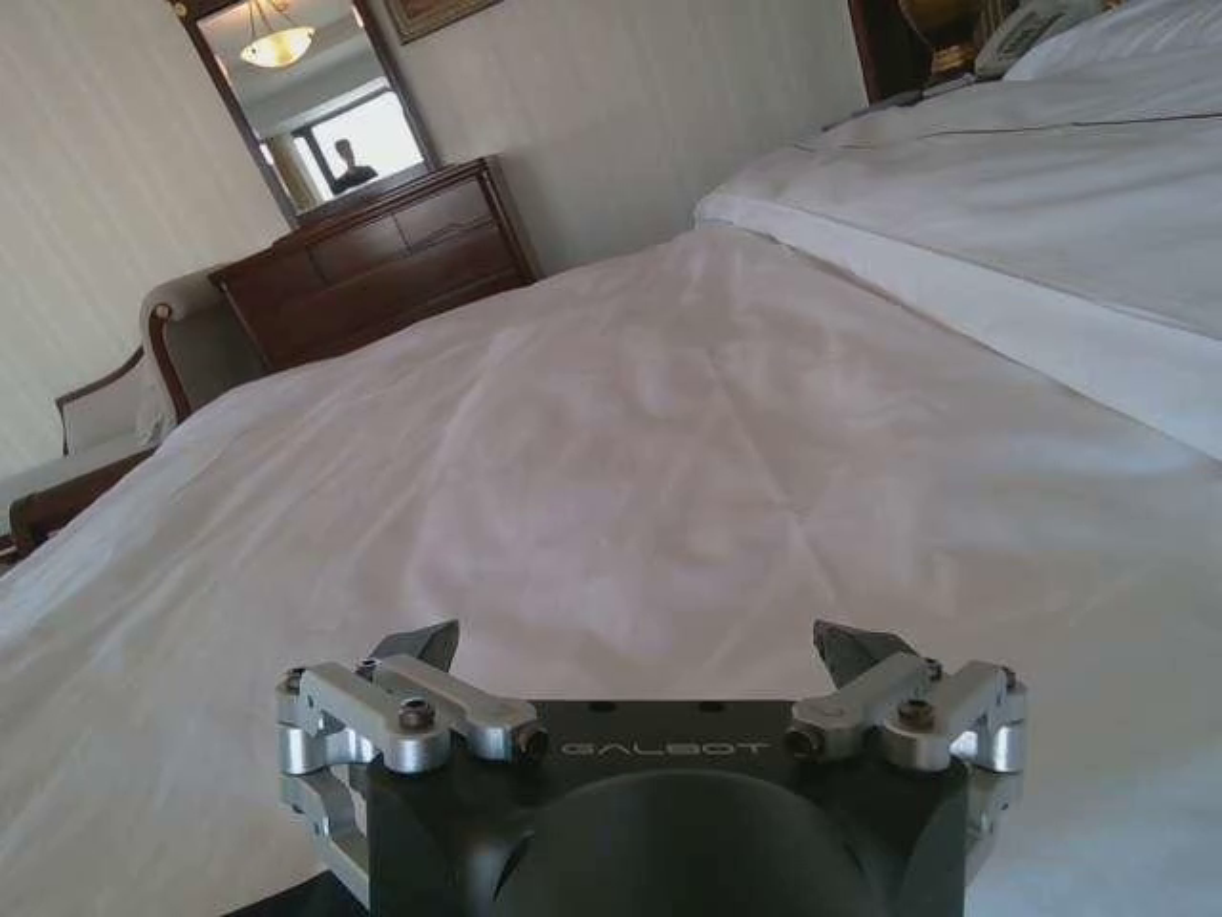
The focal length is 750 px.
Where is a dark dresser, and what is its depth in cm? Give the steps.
Position in the image: (375, 260)
Edges: (233, 316), (508, 212)
Size in pixels = √((508 − 233)² + (316 − 212)²) = 294 px
True size ≈ 115.8 cm
Distance = focal length × true size / size in pixels = 750 × 115.8 / 294 = 295.4 cm
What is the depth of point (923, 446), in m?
0.410
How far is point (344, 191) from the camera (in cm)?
317.1
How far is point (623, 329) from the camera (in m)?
0.797
